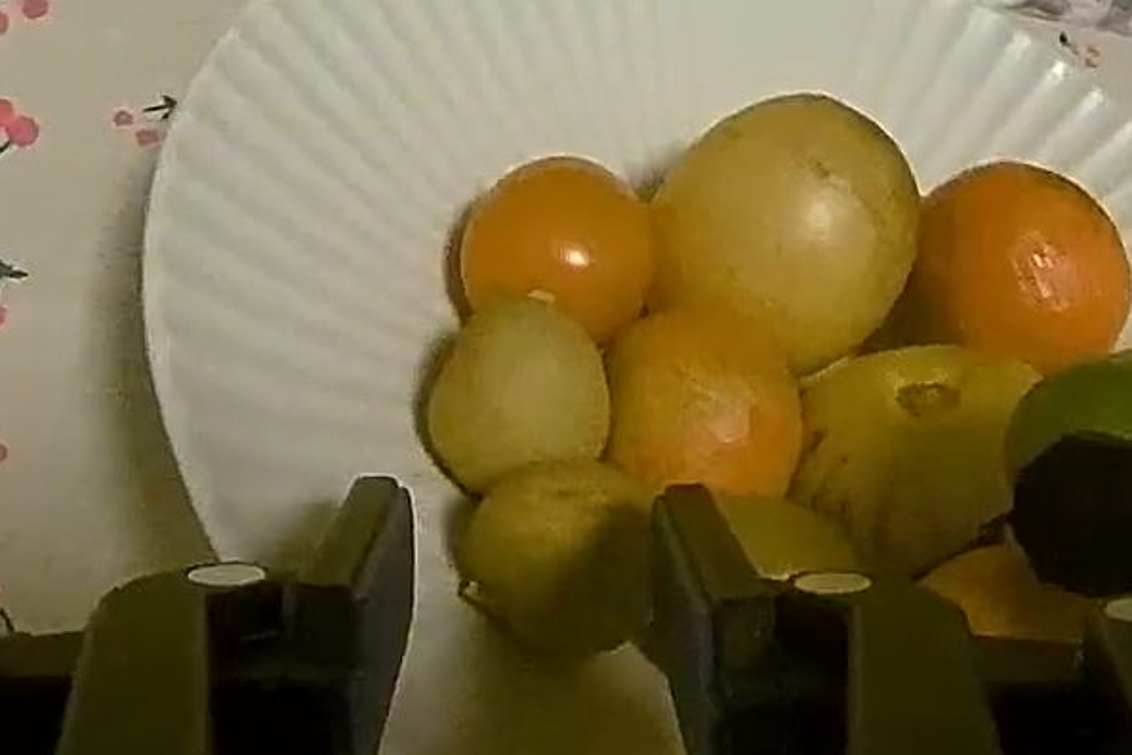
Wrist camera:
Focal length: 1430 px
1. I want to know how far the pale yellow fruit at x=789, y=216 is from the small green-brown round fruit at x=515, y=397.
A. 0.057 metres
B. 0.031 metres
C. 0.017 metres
A
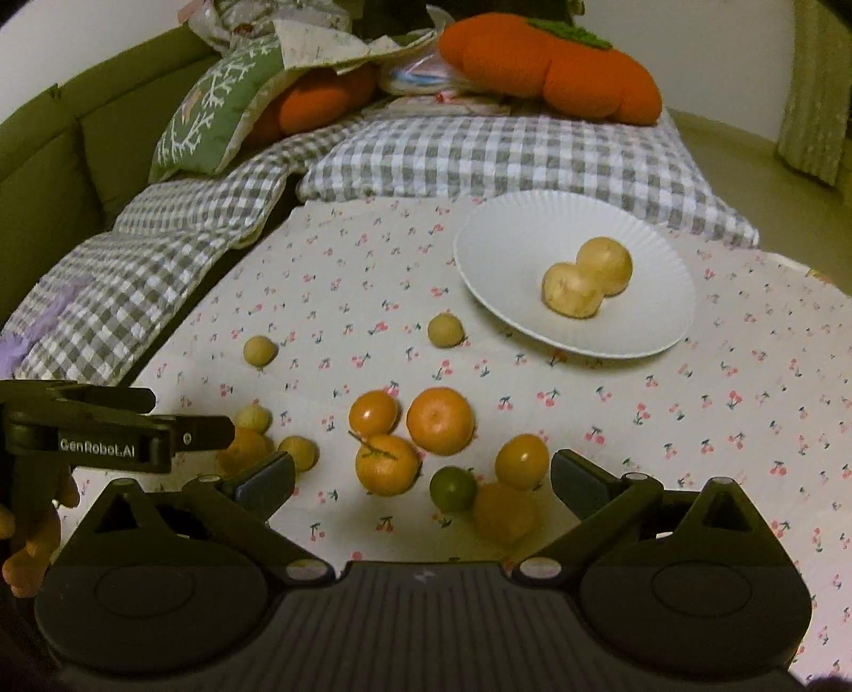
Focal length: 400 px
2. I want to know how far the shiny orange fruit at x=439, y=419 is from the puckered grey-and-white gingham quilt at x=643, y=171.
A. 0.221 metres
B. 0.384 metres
B
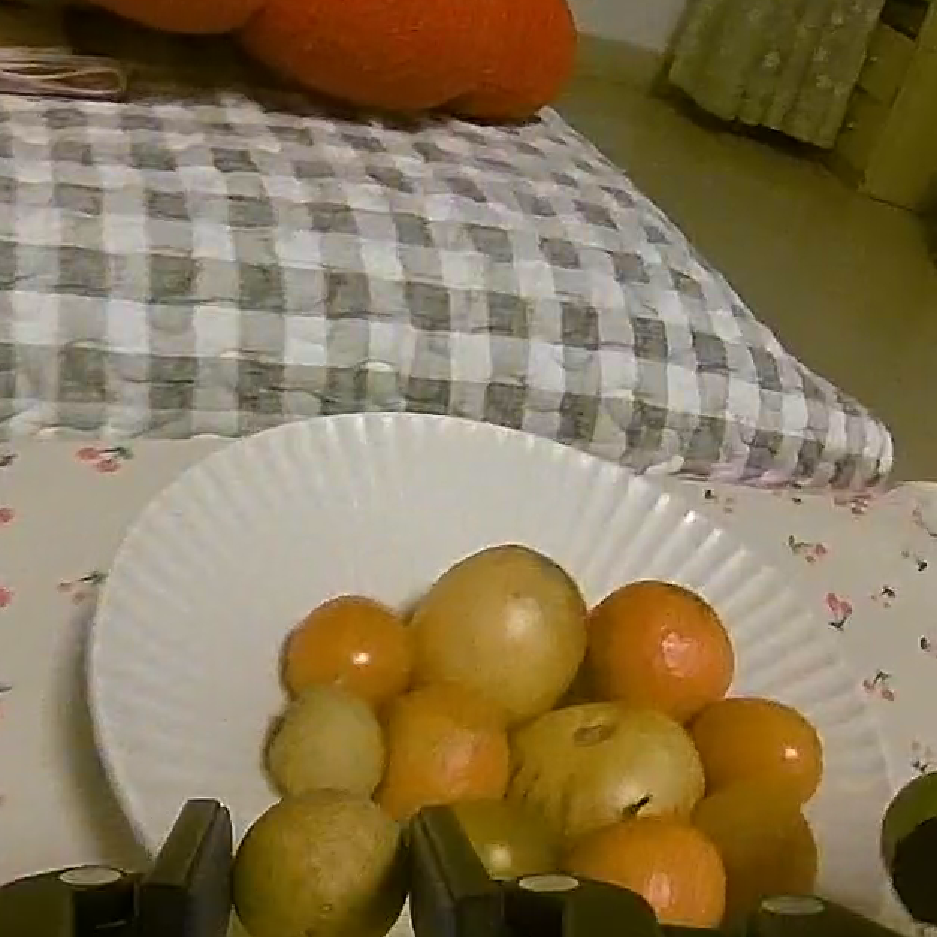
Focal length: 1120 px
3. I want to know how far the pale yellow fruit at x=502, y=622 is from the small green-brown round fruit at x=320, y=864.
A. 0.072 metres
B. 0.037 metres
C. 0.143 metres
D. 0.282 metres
C
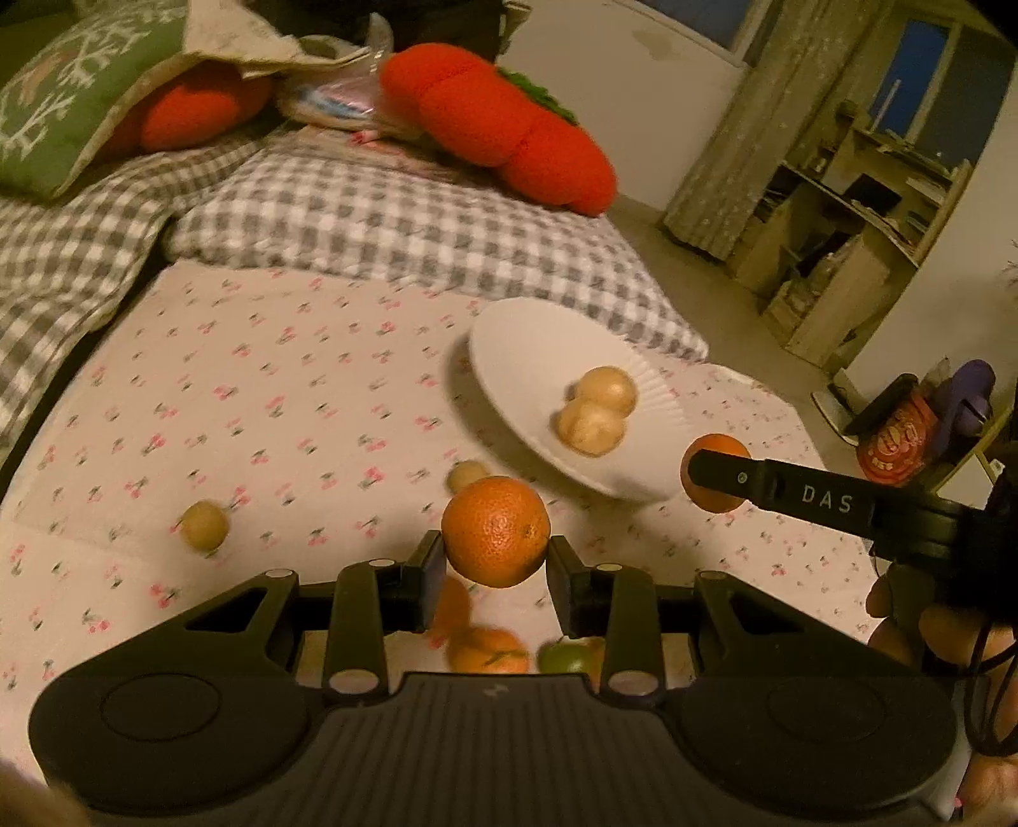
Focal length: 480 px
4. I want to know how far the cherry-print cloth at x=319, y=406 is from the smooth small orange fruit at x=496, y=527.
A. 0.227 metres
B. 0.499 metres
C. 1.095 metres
A
